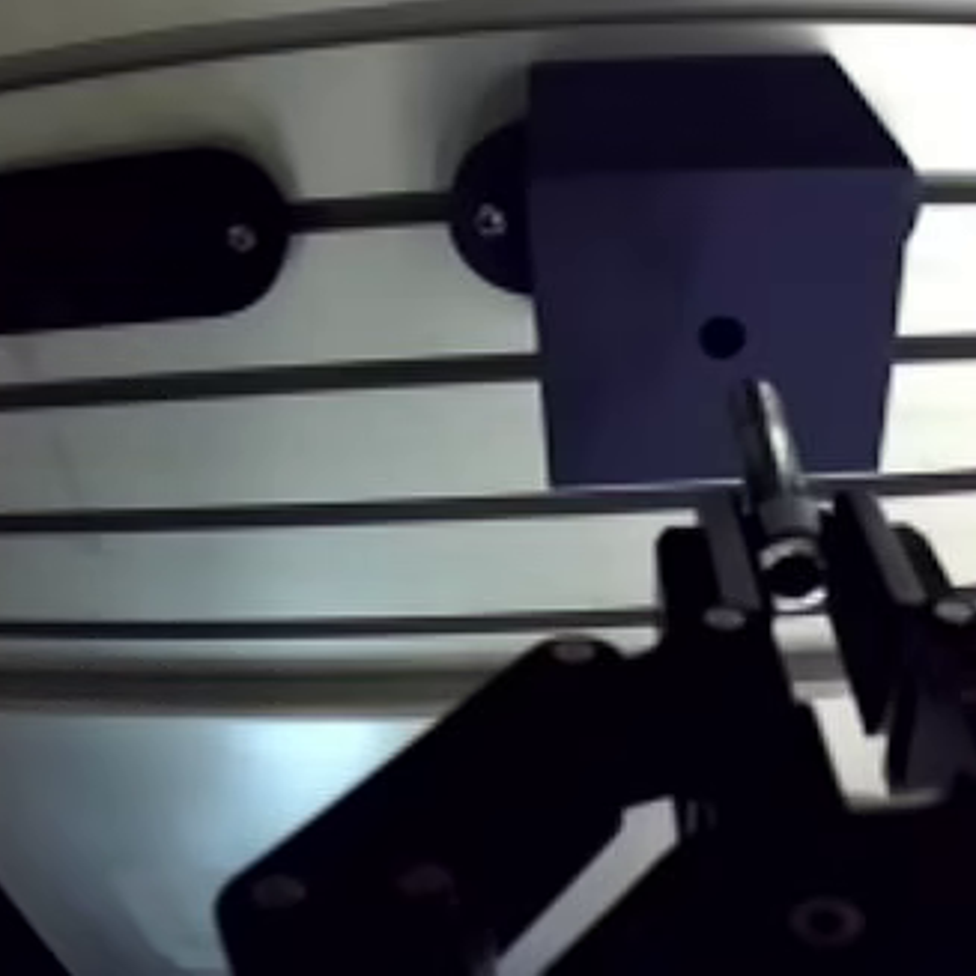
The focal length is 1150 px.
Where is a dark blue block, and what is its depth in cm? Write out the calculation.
Location: (720, 171)
Opposite edges: (534, 275), (901, 262)
Apparent size = sqrt((901 - 534)^2 + (275 - 262)^2) = 367 px
Actual size ≈ 7.3 cm
Distance from the camera = focal length * actual size / apparent size = 1150 * 7.3 / 367 = 22.9 cm
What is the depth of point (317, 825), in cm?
10.3
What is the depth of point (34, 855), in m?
0.447
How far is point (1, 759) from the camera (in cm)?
40.5
